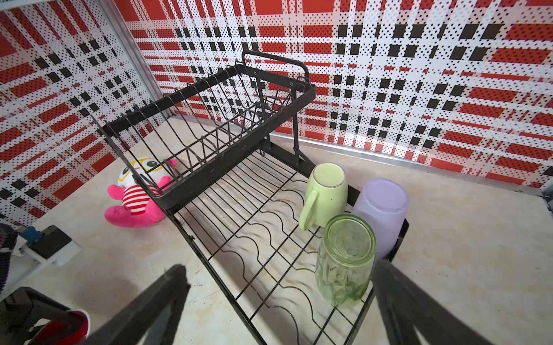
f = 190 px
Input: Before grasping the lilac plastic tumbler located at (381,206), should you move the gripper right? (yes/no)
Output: yes
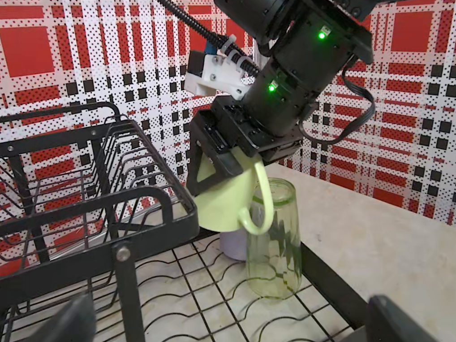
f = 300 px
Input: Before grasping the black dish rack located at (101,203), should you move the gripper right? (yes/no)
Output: no
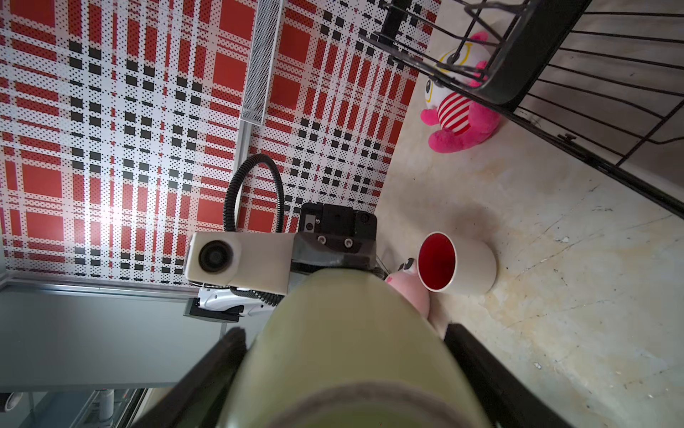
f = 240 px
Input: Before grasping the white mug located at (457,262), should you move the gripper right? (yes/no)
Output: yes
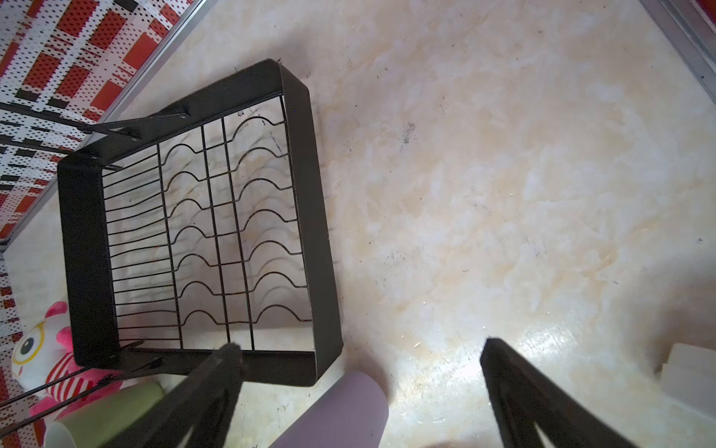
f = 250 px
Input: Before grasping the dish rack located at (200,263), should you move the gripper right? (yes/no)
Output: no
